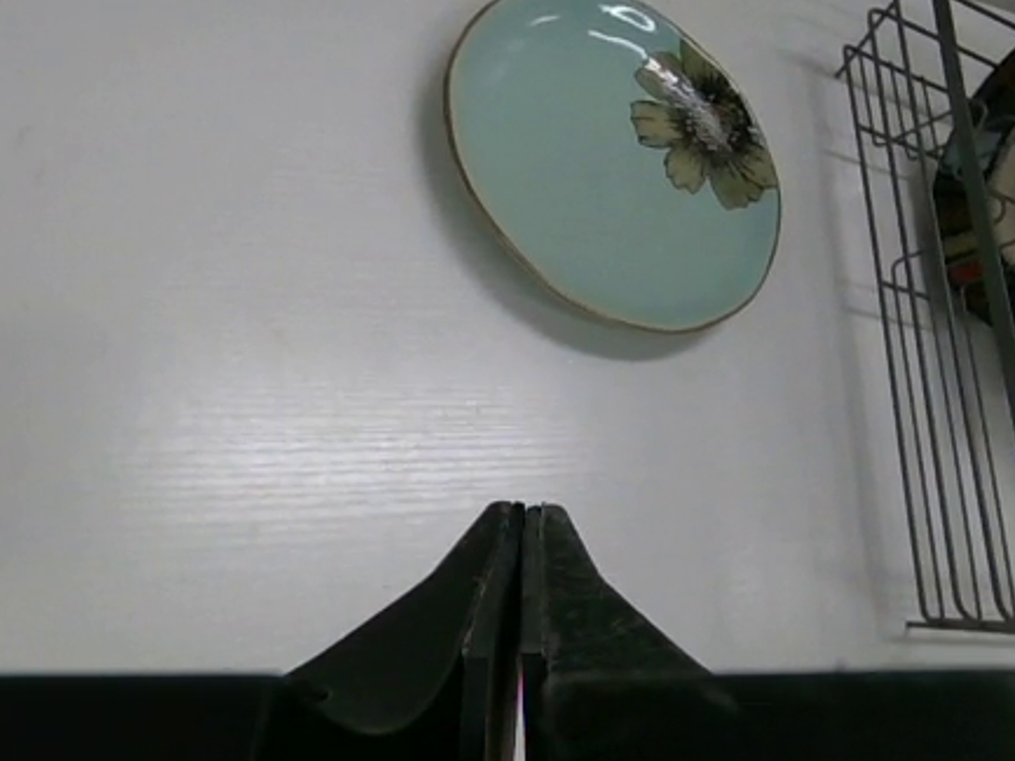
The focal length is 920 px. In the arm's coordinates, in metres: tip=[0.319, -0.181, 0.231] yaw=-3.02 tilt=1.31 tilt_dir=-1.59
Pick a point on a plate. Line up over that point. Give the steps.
Plate: pixel (610, 148)
Spot straight below the gripper: (261, 667)
Offset right in the picture ≈ 0.145 m
Offset up in the picture ≈ 0.271 m
Picture right, in the arm's axes = (cos(yaw), sin(yaw)) = (cos(-3.02), sin(-3.02)) = (-0.993, -0.121)
Picture up, in the arm's axes = (-sin(yaw), cos(yaw)) = (0.121, -0.993)
Move = offset right * picture right + offset up * picture up = 0.145 * (-0.993, -0.121) + 0.271 * (0.121, -0.993) = (-0.111, -0.287) m
Goal = tip + move = (0.319, -0.181) + (-0.111, -0.287) = (0.208, -0.468) m
Length of the move = sqrt((-0.111)^2 + (-0.287)^2) = 0.308 m
Lined up already (within 0.02 m)? 0.308 >= 0.02, so no
